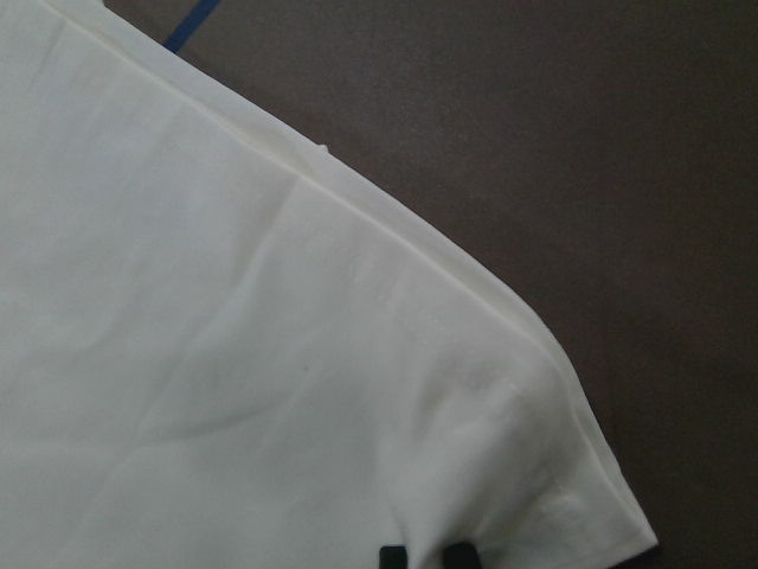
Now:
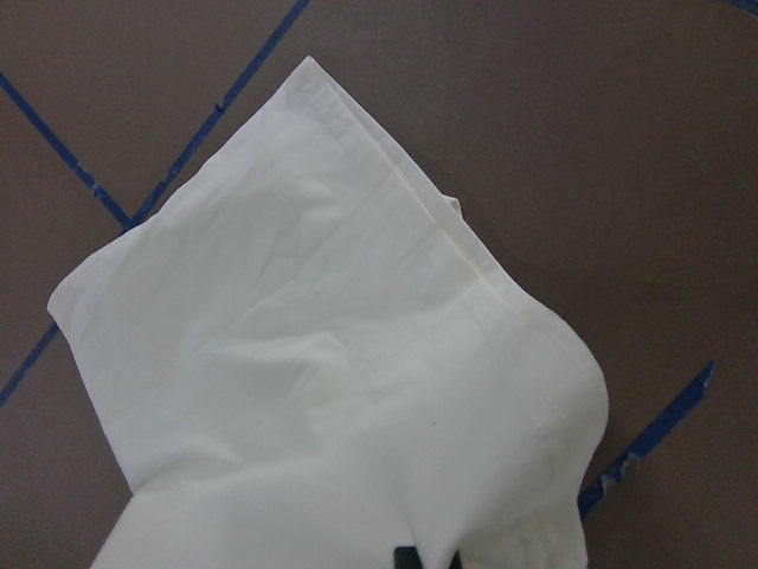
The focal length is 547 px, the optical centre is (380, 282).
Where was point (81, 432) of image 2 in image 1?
out of view
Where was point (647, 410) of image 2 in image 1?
out of view
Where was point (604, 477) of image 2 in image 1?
out of view
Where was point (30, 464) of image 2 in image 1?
out of view
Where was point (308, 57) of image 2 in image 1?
out of view
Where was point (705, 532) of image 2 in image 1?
out of view
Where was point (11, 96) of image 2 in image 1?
out of view
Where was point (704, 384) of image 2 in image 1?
out of view
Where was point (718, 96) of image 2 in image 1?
out of view
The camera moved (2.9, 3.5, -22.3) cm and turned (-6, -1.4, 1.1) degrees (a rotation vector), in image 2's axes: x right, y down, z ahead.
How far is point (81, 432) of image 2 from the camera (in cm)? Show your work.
In image 1: out of view, so can't triangulate
Estimated depth: about 45.9 cm
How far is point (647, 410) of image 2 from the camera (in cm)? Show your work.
In image 1: out of view, so can't triangulate
Estimated depth: about 31.7 cm
